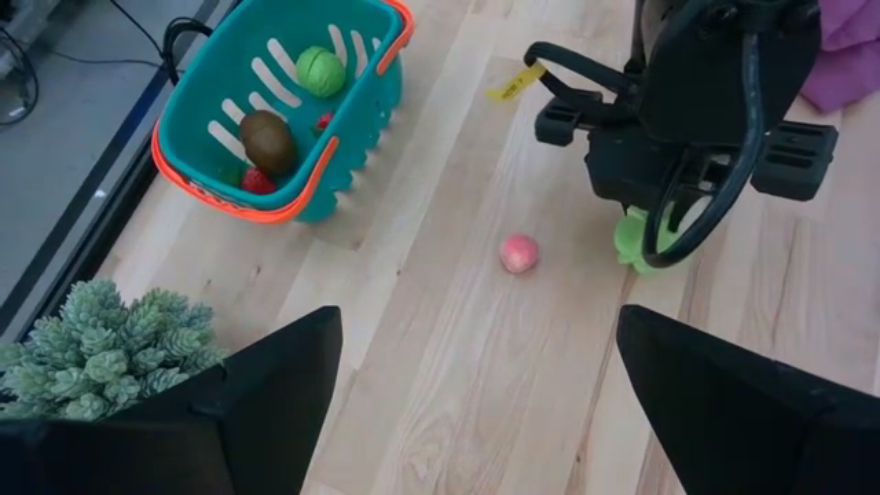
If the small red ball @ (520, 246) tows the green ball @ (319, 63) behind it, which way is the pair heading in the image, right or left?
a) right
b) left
a
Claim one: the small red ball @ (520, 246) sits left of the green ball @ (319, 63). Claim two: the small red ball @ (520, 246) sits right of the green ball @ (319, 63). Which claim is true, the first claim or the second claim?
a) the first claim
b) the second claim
b
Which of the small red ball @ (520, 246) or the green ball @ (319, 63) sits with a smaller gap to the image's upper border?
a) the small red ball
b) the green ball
b
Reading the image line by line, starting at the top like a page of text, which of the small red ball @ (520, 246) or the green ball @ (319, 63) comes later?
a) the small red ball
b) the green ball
a
